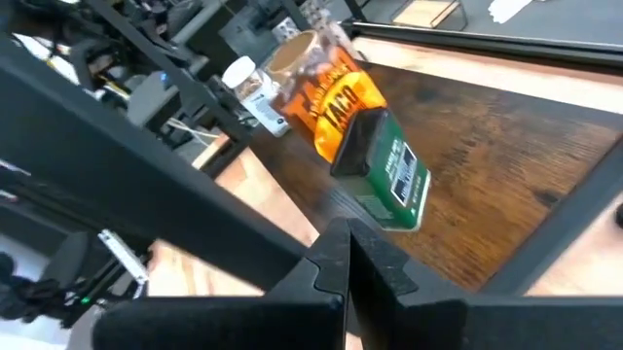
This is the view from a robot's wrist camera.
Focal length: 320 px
From the camera's viewpoint, the farther of point (x=350, y=247) and point (x=490, y=283) is point (x=490, y=283).
Point (x=424, y=94) lies at roughly 0.490 meters from the camera.
Of point (x=211, y=147) and point (x=571, y=83), the one with the larger depth is point (x=211, y=147).
From where the picture was taken, point (x=592, y=224) is about 0.275 meters away.
The z-distance from the camera to point (x=244, y=140) is 0.765 meters.
